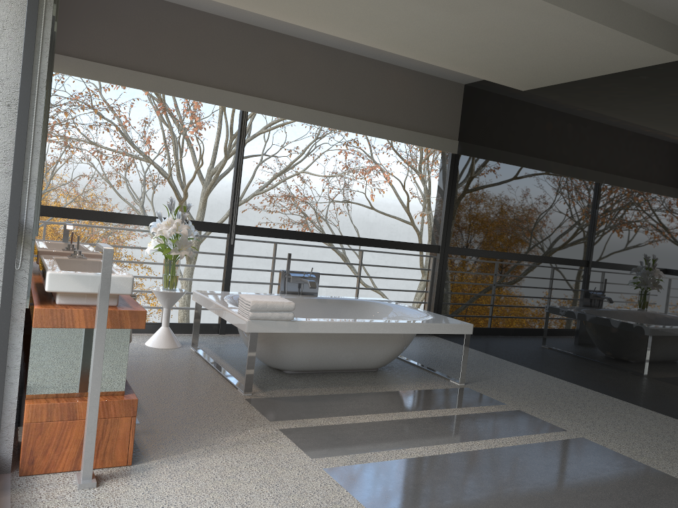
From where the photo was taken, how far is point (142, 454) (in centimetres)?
278

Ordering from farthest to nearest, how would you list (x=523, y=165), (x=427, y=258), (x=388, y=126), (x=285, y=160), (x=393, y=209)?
(x=427, y=258) → (x=393, y=209) → (x=285, y=160) → (x=388, y=126) → (x=523, y=165)

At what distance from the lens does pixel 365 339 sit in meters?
4.57

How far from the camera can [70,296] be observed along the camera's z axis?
2540 millimetres

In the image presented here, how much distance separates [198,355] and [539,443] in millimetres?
2695

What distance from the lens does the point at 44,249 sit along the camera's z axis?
3.39 metres

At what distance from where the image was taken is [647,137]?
4.85 meters

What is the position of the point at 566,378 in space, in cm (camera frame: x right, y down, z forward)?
(207, 119, 535)

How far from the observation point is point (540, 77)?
553 centimetres

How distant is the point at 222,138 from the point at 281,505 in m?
5.52

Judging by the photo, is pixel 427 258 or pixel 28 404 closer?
pixel 28 404

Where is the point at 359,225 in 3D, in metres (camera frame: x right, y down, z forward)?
(0.29, -0.31, 8.15)

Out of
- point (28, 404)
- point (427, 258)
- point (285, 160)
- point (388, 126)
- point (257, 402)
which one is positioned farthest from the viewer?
point (427, 258)

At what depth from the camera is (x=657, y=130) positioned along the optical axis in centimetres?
477

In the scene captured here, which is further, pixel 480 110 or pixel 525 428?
pixel 480 110

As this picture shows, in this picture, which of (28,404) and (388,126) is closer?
(28,404)

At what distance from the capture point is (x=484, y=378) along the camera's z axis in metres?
5.10

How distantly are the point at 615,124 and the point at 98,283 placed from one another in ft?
14.7

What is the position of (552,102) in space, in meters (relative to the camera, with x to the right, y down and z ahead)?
(2.09, -1.43, 5.74)

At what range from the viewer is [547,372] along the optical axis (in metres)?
5.55

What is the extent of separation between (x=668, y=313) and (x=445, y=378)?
1802 millimetres

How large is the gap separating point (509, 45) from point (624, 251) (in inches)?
77.3

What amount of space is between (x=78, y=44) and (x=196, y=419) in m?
3.40
